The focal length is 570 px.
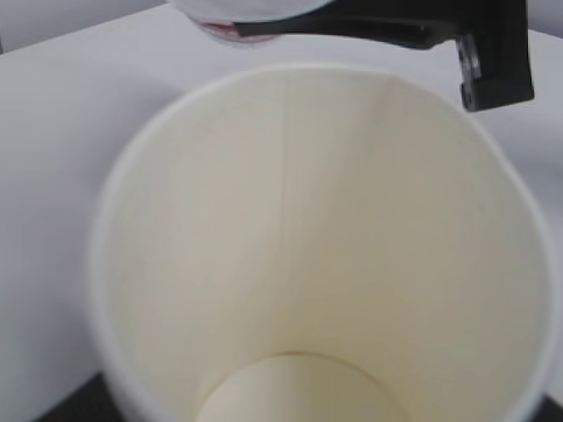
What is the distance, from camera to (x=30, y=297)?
0.222m

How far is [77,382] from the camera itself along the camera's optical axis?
0.641 ft

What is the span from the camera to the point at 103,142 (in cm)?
31.4

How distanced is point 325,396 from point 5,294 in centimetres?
12.8

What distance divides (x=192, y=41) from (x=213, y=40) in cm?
1.7

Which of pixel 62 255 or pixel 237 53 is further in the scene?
pixel 237 53

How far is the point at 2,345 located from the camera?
0.204 metres

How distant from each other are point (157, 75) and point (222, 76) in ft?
0.142

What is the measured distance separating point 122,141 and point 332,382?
0.643ft

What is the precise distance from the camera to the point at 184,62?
0.411m

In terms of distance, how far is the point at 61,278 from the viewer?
0.761 feet

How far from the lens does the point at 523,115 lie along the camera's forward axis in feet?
1.320

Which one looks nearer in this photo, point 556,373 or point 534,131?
point 556,373

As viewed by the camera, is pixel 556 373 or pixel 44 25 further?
pixel 44 25

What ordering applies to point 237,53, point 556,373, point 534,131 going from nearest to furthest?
1. point 556,373
2. point 534,131
3. point 237,53

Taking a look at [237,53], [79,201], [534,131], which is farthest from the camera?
[237,53]

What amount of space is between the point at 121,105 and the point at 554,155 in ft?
0.890

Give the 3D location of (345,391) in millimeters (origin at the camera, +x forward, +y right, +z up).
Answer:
(175, 19, -54)

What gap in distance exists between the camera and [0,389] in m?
0.191

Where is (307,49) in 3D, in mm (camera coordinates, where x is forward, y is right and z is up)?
(460, 21, 131)

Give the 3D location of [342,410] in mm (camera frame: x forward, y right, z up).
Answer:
(171, 18, -58)

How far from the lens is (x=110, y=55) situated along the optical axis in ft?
1.330

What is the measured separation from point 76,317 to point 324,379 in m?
0.097
